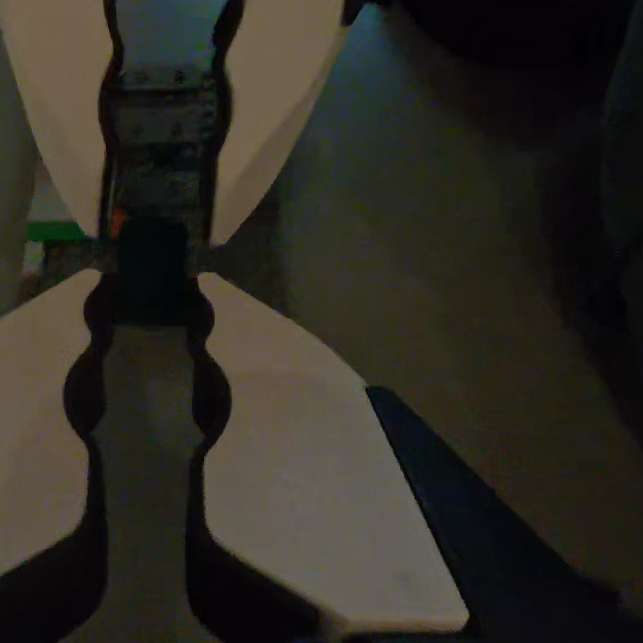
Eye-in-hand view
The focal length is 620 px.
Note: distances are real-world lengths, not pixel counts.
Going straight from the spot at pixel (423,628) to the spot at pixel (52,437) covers 5 centimeters.
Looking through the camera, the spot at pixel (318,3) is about 13 centimeters away.
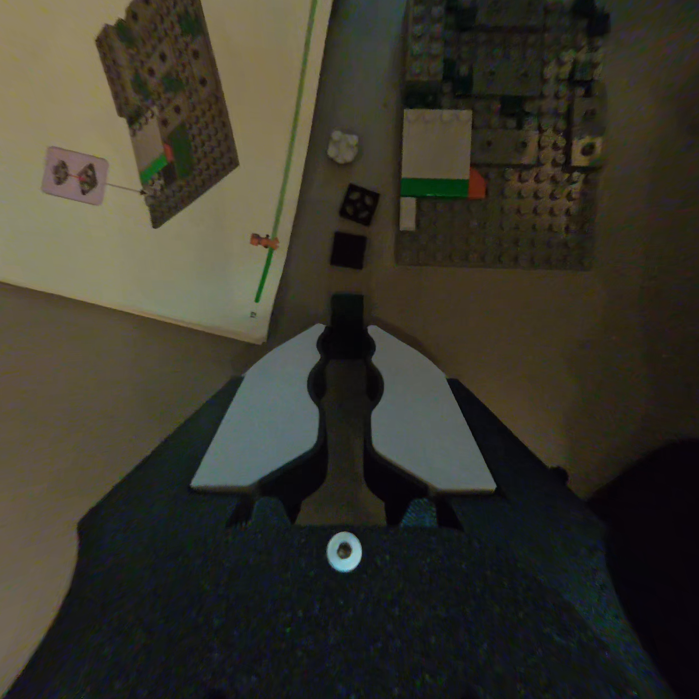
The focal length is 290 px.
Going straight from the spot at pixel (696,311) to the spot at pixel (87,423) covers 31 centimeters.
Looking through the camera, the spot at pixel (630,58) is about 15 centimeters away.
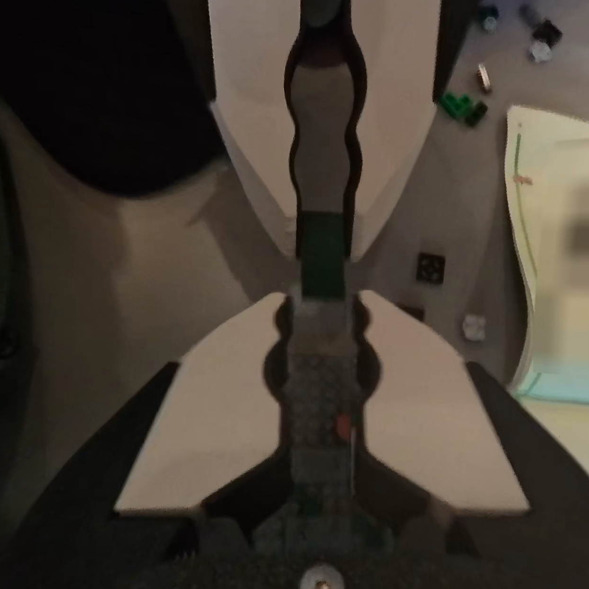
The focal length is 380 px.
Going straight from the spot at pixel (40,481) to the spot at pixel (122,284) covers 10 centimeters.
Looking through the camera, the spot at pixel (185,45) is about 12 centimeters away.
